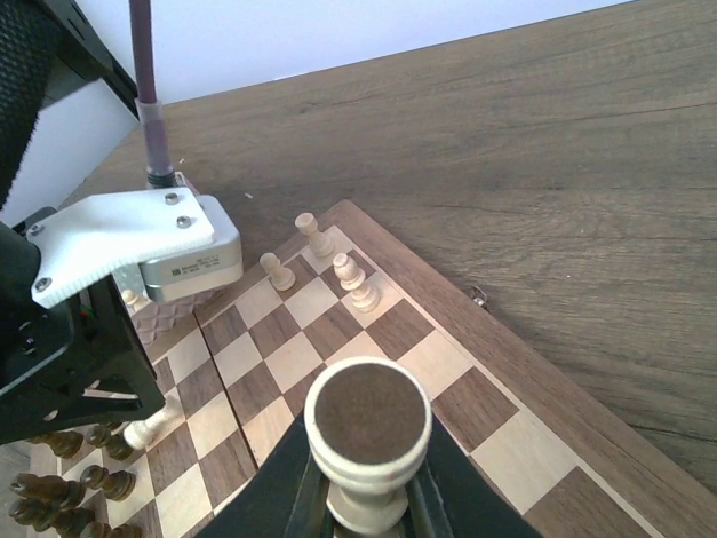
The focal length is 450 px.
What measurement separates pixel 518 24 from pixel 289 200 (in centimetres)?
33.0

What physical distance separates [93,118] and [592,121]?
77.1 cm

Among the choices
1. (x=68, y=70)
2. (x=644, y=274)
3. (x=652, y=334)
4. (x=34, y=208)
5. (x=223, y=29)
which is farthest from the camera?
(x=34, y=208)

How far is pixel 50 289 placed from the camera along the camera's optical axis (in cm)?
16.1

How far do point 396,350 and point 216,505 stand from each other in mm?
121

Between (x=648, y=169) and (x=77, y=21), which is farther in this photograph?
(x=648, y=169)

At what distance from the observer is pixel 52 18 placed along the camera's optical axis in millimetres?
115

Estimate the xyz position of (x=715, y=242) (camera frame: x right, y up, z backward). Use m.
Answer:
(0.191, 0.014, -0.236)

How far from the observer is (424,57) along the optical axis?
1.630ft

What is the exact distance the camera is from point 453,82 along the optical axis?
1.442 feet

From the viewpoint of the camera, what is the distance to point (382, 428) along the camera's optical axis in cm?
6.1

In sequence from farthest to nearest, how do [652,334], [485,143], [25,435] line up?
[485,143] → [652,334] → [25,435]

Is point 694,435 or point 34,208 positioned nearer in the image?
point 694,435

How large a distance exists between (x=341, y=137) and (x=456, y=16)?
0.211 meters

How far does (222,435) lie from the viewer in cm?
25.2

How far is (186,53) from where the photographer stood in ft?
2.259

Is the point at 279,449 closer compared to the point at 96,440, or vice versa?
the point at 279,449

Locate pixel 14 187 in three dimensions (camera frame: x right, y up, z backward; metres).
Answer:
(-0.514, 0.122, -0.658)

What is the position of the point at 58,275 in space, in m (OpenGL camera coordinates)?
(-0.111, -0.002, -0.164)

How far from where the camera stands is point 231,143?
553mm

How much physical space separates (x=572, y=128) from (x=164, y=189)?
292mm

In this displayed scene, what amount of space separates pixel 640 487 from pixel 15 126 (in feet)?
0.786

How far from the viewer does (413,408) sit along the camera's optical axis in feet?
0.206
